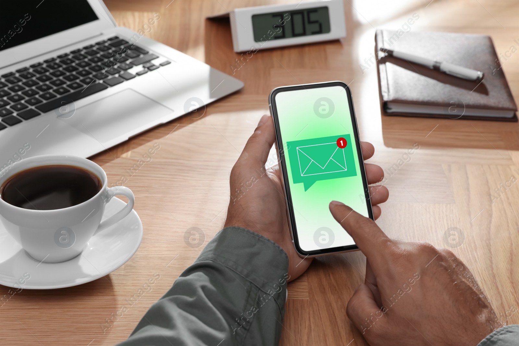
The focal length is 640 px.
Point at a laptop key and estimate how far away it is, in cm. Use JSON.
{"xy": [71, 97], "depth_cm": 62.4}
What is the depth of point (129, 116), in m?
0.62
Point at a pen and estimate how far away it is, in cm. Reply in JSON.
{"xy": [437, 65], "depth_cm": 71.0}
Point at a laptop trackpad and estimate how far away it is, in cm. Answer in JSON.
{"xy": [117, 115], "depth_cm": 61.7}
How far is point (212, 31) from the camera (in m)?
0.81
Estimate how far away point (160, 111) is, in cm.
63.3
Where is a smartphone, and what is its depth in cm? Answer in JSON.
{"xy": [319, 162], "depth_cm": 52.1}
